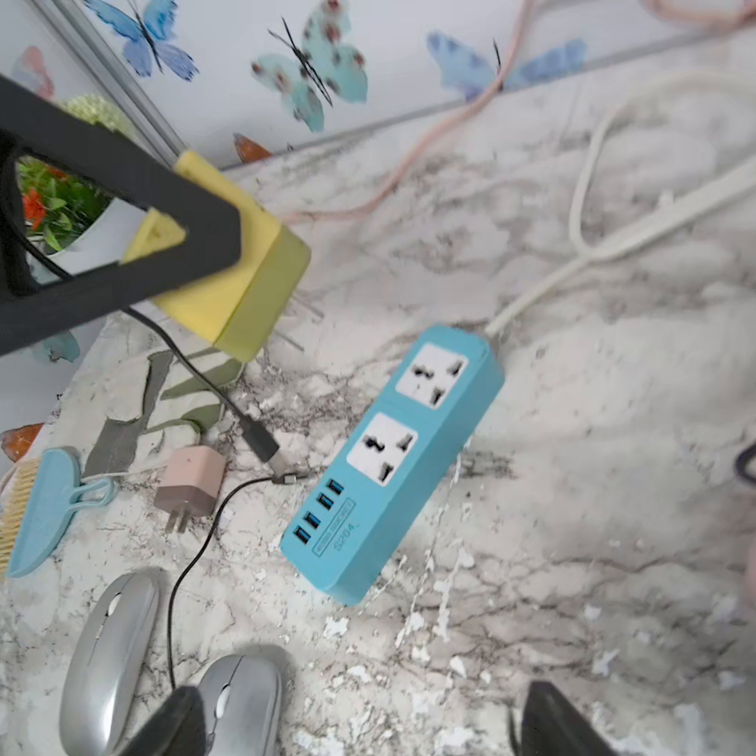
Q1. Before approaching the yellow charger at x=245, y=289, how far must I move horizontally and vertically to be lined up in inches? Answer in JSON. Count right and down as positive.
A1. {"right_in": -1.3, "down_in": -2.3}

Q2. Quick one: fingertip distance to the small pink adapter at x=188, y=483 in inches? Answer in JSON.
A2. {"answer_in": 11.2}

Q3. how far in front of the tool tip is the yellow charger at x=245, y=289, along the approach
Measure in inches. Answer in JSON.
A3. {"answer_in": 3.4}

